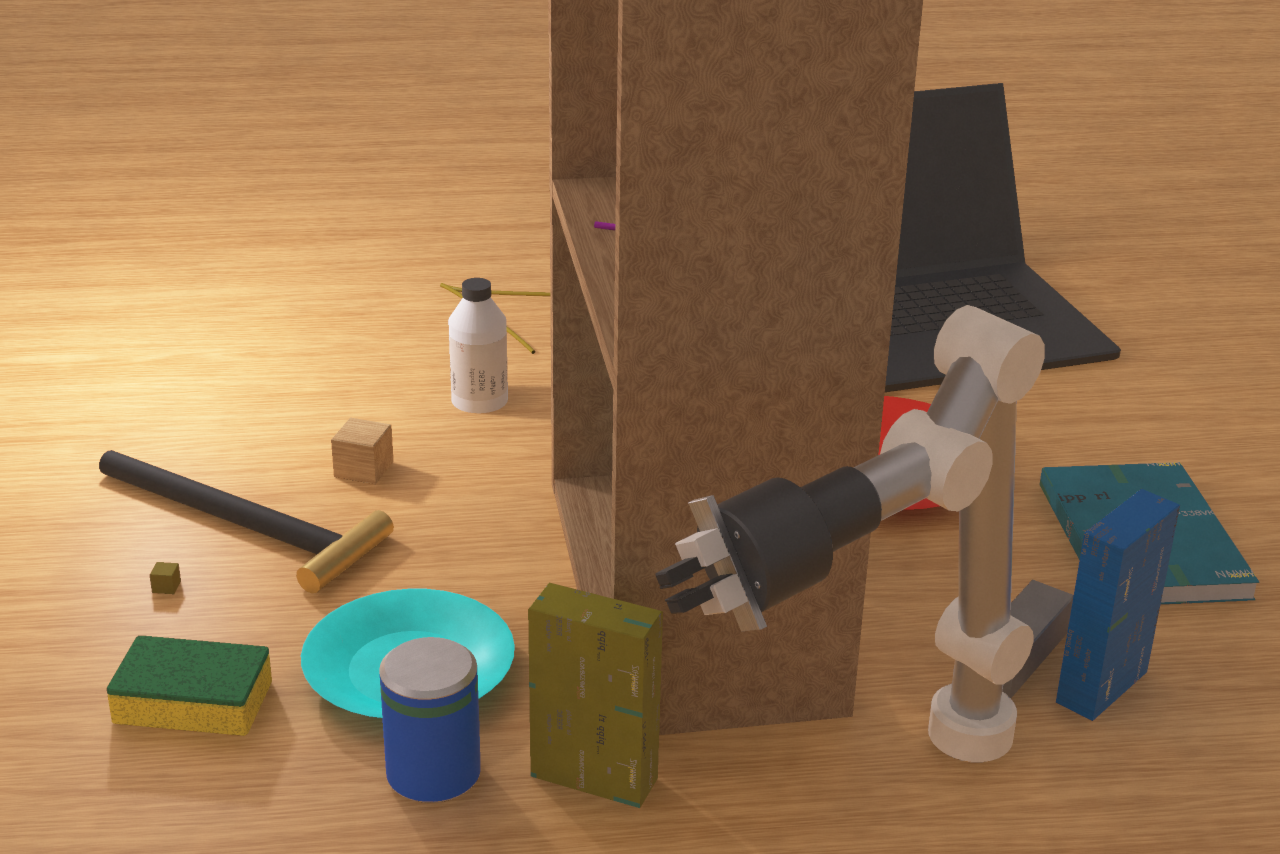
The depth of the cube at (362, 450) is 1.81 m.
In the depth comparison of the sponge at (190, 685) and the hammer at (259, 518), the closer one is the sponge.
The camera is separated from the bottle at (478, 350) by 1.91 m.
Measured point to point, the cube at (362, 450) and the sponge at (190, 685) are 0.38 m apart.
Of point (1151, 255) and point (700, 246), the shallower in depth is point (700, 246).
distance from the hammer at (259, 518) to the bottle at (478, 350) is roughly 0.31 m
